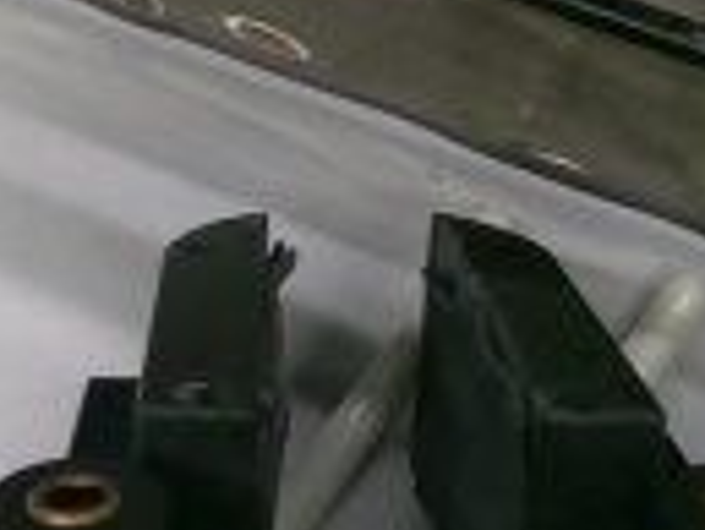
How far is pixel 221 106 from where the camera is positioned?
12.1 centimetres

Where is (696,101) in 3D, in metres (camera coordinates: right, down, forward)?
(0.027, -0.013, 0.096)

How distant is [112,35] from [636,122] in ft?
0.18

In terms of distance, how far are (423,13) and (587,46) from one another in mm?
14

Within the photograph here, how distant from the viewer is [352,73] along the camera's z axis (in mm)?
113

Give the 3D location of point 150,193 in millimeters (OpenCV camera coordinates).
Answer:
(-20, -7, 118)

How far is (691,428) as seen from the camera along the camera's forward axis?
0.11 m

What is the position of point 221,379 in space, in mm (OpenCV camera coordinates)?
(-8, 7, 69)

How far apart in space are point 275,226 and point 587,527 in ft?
0.19

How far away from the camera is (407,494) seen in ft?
0.34

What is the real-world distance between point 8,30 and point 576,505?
83mm

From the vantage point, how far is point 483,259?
0.08 metres

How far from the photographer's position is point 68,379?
11.1cm

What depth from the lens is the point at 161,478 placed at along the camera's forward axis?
0.07 metres

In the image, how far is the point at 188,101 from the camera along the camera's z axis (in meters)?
0.12

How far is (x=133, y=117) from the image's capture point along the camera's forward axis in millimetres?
120
